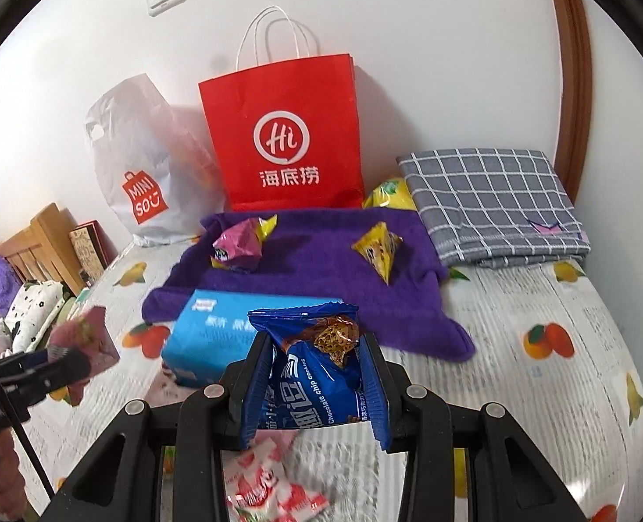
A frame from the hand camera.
far object the spot at (154, 418) vs the spot at (215, 71)	The spot at (215, 71)
the spot at (406, 360) distance to camera	238 millimeters
est. distance the spot at (411, 197) to the spot at (215, 71)	423 millimeters
further back: the spot at (139, 229) or the spot at (241, 58)	The spot at (139, 229)
3D dist the spot at (154, 418) to the spot at (406, 360)	227 millimeters
range to the spot at (517, 173)	387 millimeters
measured depth of the spot at (411, 197)	395 millimeters
